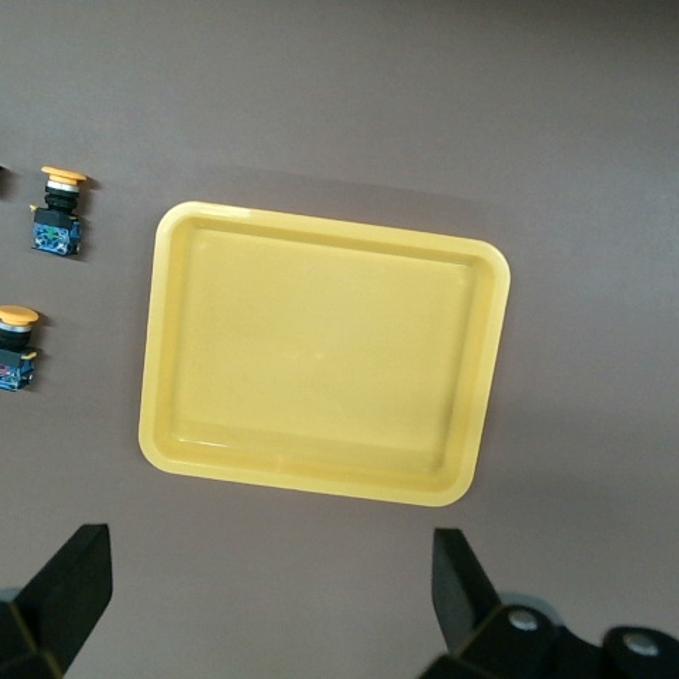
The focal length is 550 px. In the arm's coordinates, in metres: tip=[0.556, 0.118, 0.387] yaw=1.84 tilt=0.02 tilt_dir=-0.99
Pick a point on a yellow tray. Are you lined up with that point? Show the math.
Yellow tray: pixel (321, 350)
Where the gripper would land: (307, 354)
Offset right in the picture ≈ 0.015 m
Offset up in the picture ≈ 0.004 m
Picture right, in the arm's axes = (cos(yaw), sin(yaw)) = (cos(1.84), sin(1.84)) = (-0.266, 0.964)
Picture up, in the arm's axes = (-sin(yaw), cos(yaw)) = (-0.964, -0.266)
Move = offset right × picture right + offset up × picture up = 0.015 × (-0.266, 0.964) + 0.004 × (-0.964, -0.266) = (-0.008, 0.013) m
Target = tip + move = (0.556, 0.118) + (-0.008, 0.013) = (0.548, 0.131) m
Distance to move = √((-0.008)² + 0.013²) = 0.015 m
Lined up (within 0.02 m)? 0.015 < 0.02, so yes
